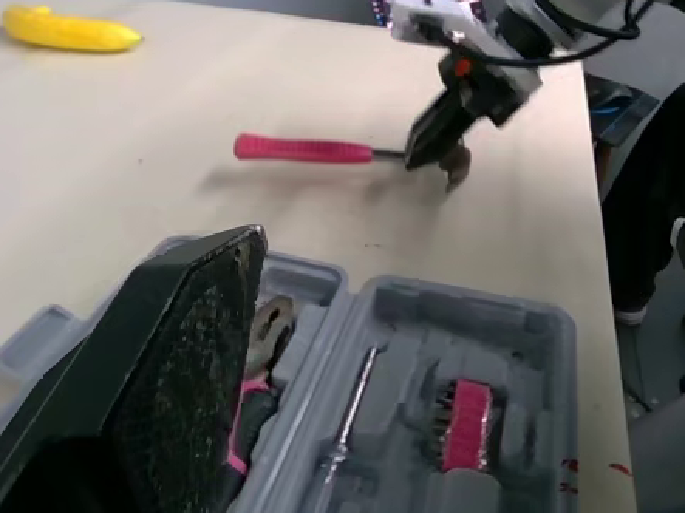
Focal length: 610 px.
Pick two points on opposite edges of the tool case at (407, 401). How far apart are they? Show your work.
Real span ≈ 13.3 cm
Edge pixels: (280, 401), (574, 401)
Apparent span = 574 - 280 = 294 px
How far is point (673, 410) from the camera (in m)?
0.429
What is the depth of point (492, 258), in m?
0.389
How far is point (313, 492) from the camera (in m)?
0.237
